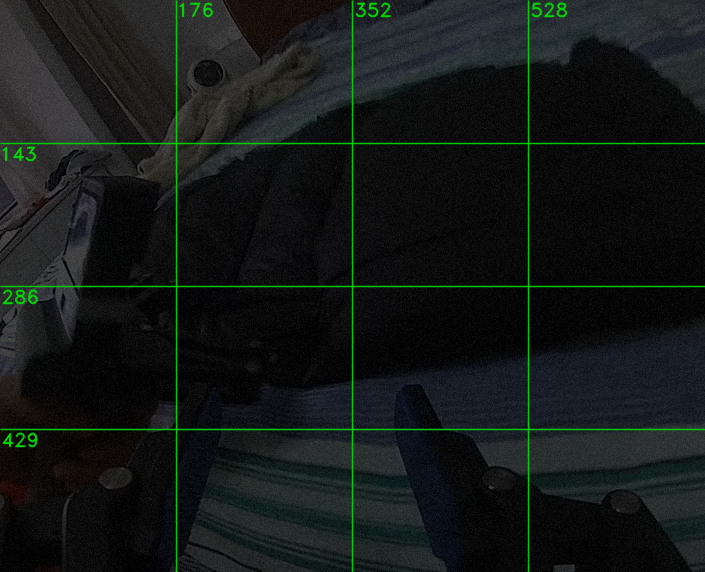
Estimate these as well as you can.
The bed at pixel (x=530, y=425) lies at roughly 16.0 cm from the camera.
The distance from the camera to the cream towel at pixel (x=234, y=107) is 91.6 cm.
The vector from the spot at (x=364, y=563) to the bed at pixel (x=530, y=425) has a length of 8.3 cm.
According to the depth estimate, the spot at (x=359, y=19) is 147.9 cm from the camera.
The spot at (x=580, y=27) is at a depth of 50.3 cm.
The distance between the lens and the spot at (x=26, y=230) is 172.9 cm.
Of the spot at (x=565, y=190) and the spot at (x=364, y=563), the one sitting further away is the spot at (x=565, y=190).
